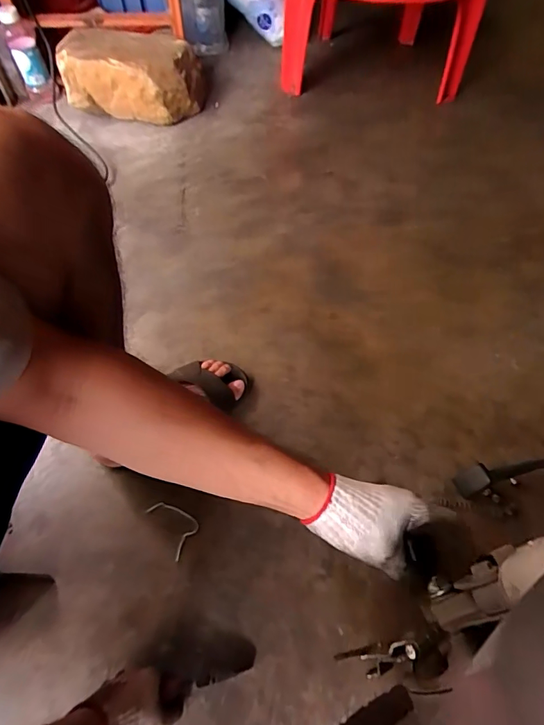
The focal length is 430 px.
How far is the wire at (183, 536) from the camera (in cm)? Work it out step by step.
Edges: (147, 508), (178, 562)
Real size ≈ 9.0 cm
Apparent size = √((178 − 147)² + (562 − 508)²) = 62 px
Distance from the camera = focal length × real size ÷ apparent size = 430 × 9.0 ÷ 62 = 62.4 cm
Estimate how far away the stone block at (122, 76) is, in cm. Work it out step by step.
Edges: (58, 70), (205, 83)
Real size ≈ 35.0 cm
Apparent size = √((205 − 58)² + (83 − 70)²) = 148 px
Distance from the camera = focal length × real size ÷ apparent size = 430 × 35.0 ÷ 148 = 101.7 cm
